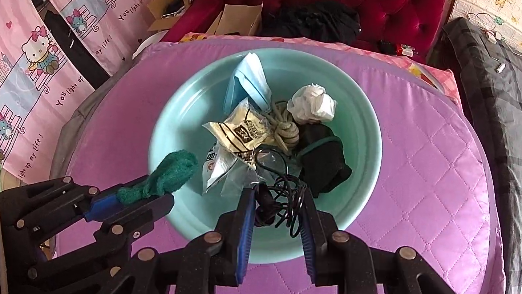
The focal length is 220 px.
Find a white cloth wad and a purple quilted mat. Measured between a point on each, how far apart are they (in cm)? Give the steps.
White cloth wad: pixel (312, 104), depth ≈ 26.0 cm
Purple quilted mat: pixel (425, 194), depth ≈ 26.5 cm
Difference across the image ≈ 21.2 cm
Depth difference = 26.5 − 26.0 = 0.5 cm
Distance = √(difference across the image² + depth difference²) = √(21.2² + 0.5²) = 21.2 cm
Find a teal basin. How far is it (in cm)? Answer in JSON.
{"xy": [171, 139], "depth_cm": 27.0}
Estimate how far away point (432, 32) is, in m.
0.817
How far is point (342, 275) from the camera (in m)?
0.063
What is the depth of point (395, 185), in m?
0.281
